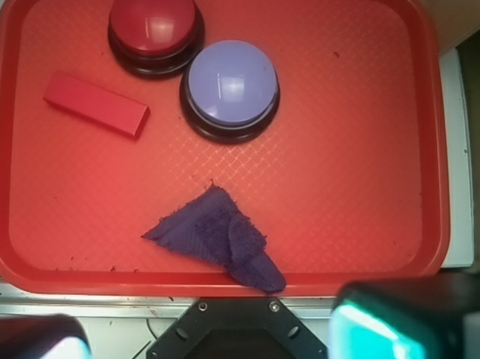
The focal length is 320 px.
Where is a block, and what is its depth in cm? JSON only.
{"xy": [97, 105], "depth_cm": 26.6}
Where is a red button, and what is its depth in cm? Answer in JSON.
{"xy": [152, 23], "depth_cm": 25.4}
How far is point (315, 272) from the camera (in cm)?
28.1
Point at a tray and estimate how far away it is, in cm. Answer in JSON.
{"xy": [366, 204], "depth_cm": 28.4}
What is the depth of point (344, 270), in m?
0.28
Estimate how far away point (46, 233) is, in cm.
27.6
